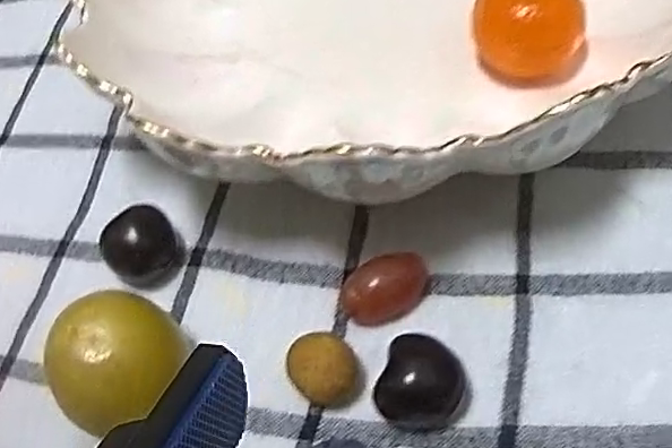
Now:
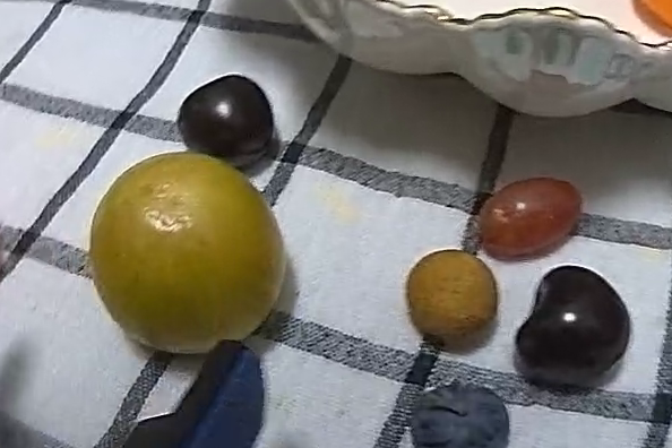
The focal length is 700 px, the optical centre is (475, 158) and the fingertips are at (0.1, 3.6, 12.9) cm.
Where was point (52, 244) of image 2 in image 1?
[26, 365]
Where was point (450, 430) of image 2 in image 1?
out of view
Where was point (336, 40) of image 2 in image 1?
[205, 173]
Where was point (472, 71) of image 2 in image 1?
[314, 188]
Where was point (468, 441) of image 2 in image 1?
out of view
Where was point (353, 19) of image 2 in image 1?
[210, 161]
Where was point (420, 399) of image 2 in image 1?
out of view
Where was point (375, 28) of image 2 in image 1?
[229, 166]
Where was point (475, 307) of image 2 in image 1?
[335, 378]
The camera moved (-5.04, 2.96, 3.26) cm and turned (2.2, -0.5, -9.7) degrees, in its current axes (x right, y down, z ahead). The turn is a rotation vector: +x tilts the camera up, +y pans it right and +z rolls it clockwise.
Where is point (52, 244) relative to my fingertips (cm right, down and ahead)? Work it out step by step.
Same point in image 1: (26, 365)
Lens distortion: too large to triangulate
Depth ≈ 17.5 cm
Right of the camera ≈ -12.3 cm
Down from the camera ≈ 2.5 cm
Offset = (right, down, depth) − fingertips = (-12.3, 2.5, 17.5) − (0.1, 3.6, 12.9) = (-12.4, -1.1, 4.6) cm
Between the fingers? no
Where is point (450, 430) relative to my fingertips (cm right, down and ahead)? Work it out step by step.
Same point in image 1: out of view, so can't triangulate
Depth ≈ 14.4 cm
Right of the camera ≈ -0.5 cm
Down from the camera ≈ 5.9 cm
Offset = (right, down, depth) − fingertips = (-0.5, 5.9, 14.4) − (0.1, 3.6, 12.9) = (-0.6, 2.3, 1.5) cm
Between the fingers? no
